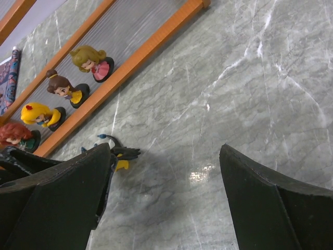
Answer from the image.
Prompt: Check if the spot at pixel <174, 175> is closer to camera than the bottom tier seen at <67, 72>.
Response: yes

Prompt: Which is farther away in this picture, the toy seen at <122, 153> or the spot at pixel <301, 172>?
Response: toy seen at <122, 153>

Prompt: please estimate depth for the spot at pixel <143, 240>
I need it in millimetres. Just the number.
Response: 255

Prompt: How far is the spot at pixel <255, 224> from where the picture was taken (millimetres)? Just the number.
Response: 86

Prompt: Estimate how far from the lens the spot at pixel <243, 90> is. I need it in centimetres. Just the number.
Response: 24.3

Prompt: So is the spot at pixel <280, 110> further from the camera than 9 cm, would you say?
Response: yes

